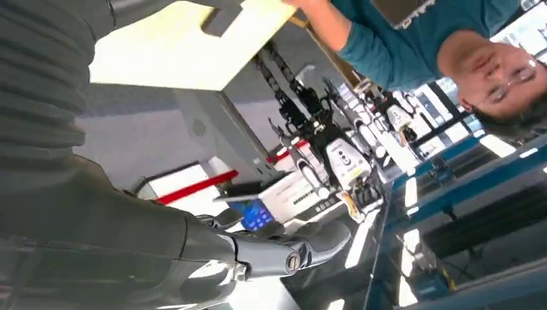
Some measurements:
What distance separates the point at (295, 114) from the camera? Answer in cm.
239.8 centimeters.
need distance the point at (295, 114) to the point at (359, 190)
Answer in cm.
83.3 centimeters.
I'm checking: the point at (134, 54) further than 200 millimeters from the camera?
Yes.
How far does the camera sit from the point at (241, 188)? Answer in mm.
1555 millimeters.
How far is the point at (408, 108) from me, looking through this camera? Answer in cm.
408.6 centimeters.
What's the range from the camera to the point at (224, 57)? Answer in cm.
62.9 centimeters.
